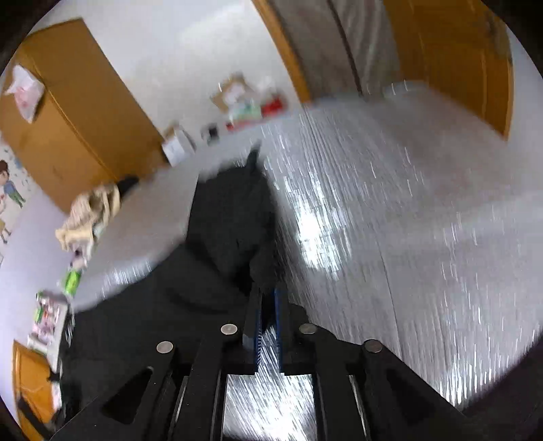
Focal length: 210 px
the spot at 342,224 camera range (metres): 0.19
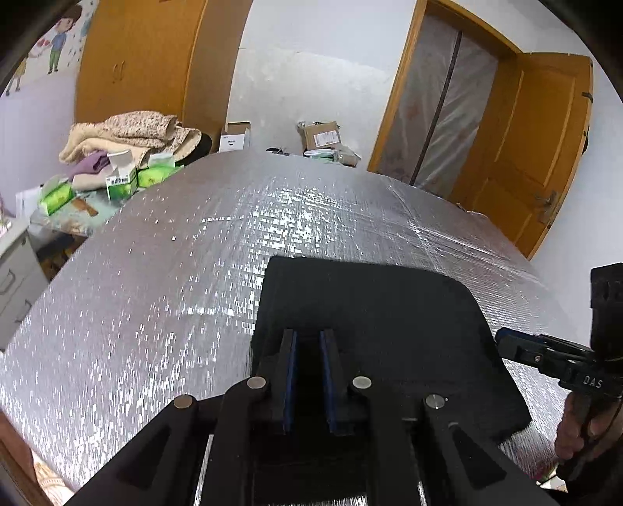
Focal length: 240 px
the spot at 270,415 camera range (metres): 0.06
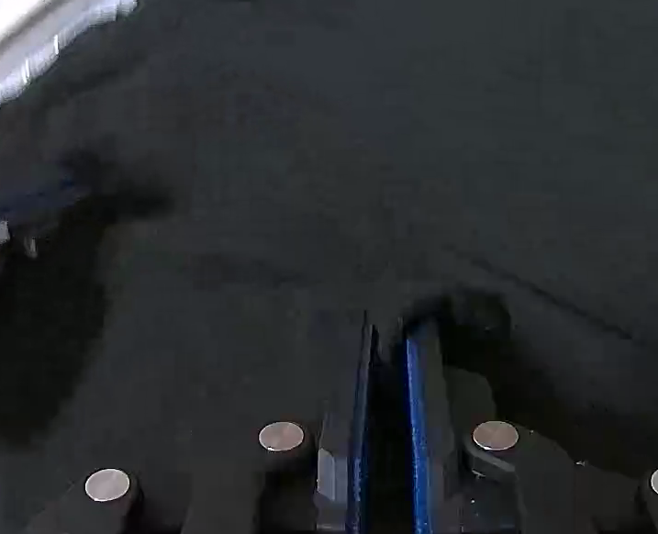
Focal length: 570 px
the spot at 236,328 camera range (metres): 0.16
